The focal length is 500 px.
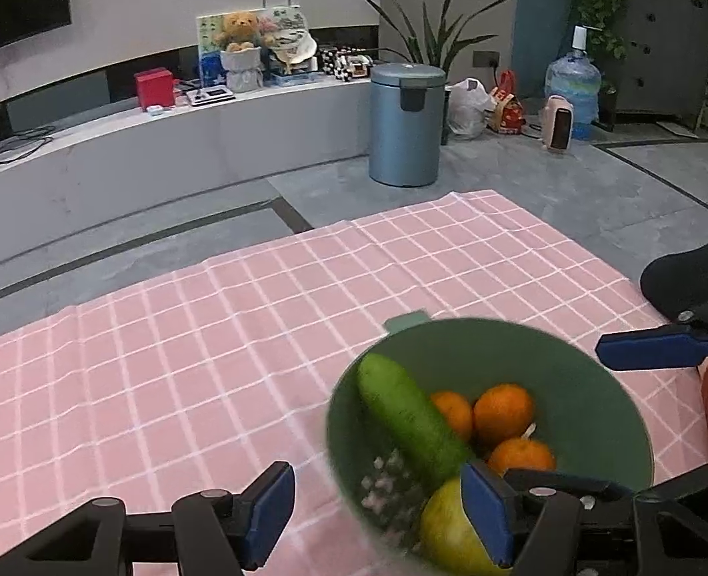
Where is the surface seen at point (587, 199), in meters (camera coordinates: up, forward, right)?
(0.343, 1.660, 0.843)

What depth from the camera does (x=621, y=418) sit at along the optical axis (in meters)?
0.277

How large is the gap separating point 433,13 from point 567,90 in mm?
716

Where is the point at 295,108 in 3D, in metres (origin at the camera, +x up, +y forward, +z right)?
(0.635, 1.663, -0.209)

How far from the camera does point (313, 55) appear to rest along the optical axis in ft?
5.703

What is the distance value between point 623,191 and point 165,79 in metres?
1.748

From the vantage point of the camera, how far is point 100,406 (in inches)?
14.92

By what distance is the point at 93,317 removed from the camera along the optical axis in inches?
18.76

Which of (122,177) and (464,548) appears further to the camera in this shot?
(122,177)

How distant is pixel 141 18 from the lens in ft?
4.734

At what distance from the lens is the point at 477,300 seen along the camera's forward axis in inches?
19.26

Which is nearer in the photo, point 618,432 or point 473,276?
point 618,432

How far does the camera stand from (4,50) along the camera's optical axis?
1227 millimetres

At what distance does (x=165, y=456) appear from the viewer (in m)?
0.339

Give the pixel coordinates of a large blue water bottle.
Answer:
(573,81)

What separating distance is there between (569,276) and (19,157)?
1615 millimetres

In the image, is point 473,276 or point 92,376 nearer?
point 92,376

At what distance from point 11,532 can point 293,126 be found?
1.613 metres
